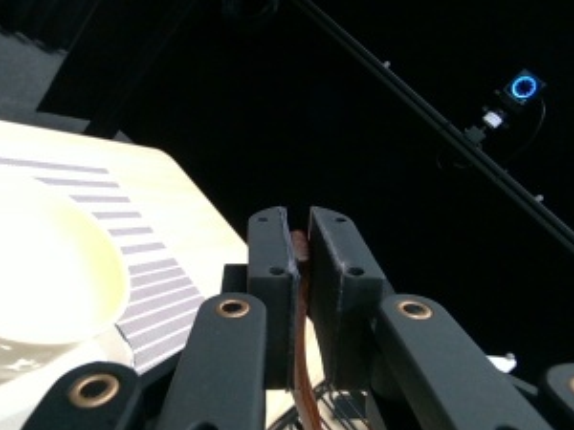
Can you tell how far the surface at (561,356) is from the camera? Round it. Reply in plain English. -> Depth: 1.2m.
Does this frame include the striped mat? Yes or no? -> yes
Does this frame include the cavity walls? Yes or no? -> no
